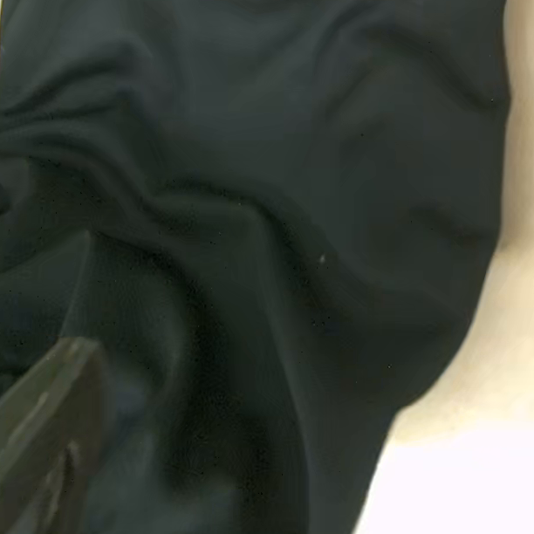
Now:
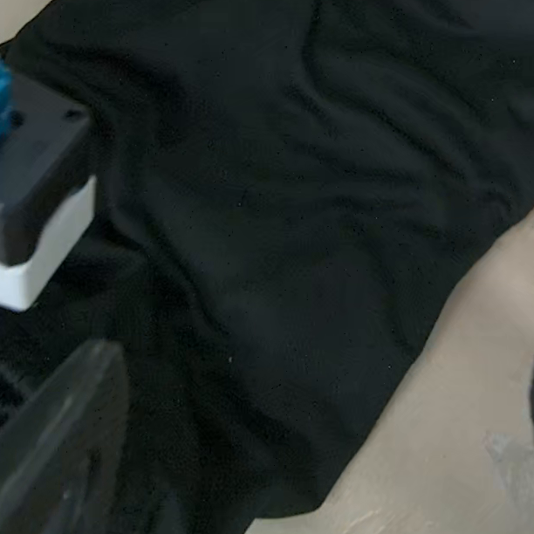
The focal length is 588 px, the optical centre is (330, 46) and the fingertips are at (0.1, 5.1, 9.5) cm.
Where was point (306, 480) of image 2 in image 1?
[431, 336]
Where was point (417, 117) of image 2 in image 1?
out of view
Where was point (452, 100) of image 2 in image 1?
out of view
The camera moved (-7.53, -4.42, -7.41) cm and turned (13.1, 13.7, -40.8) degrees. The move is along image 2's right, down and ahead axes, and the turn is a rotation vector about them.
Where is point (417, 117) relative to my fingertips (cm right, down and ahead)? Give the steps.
Same point in image 1: out of view, so can't triangulate
Depth by eye: about 32.7 cm
Right of the camera: about 4.8 cm
Down from the camera: about 3.7 cm
Offset = (right, down, depth) - fingertips = (4.8, 3.7, 32.7) - (0.1, 5.1, 9.5) = (4.7, -1.4, 23.2) cm
If I closed now, would that point be between the fingertips? no
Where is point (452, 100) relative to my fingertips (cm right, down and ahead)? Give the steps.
Same point in image 1: out of view, so can't triangulate
Depth by eye: about 32.7 cm
Right of the camera: about 6.8 cm
Down from the camera: about 2.8 cm
Offset = (right, down, depth) - fingertips = (6.8, 2.8, 32.7) - (0.1, 5.1, 9.5) = (6.7, -2.3, 23.2) cm
If I closed now, would that point be between the fingertips? no
